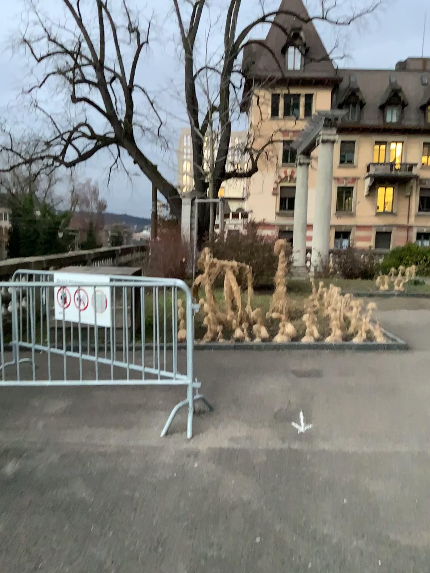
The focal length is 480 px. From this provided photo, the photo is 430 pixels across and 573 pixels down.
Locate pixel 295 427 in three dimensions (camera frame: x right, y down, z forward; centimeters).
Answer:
(62, 111, 359)

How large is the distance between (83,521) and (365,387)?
2.96m

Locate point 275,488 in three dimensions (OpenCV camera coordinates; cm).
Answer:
(35, 120, 274)

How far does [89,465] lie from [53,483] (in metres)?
0.27

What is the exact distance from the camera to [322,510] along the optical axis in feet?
8.27

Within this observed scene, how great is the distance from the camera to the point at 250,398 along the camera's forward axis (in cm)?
428

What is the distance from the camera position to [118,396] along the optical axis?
4.32 m

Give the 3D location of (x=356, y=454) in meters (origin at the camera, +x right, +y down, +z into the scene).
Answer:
(0.94, 1.15, 3.15)

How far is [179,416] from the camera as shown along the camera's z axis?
12.4 feet

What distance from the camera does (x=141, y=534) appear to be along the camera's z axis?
234 cm

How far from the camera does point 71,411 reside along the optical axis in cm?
396

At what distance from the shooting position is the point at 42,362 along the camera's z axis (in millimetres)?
4398

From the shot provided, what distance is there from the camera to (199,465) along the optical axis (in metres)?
3.04

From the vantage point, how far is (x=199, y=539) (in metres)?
2.29

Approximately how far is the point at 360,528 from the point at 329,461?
69 cm
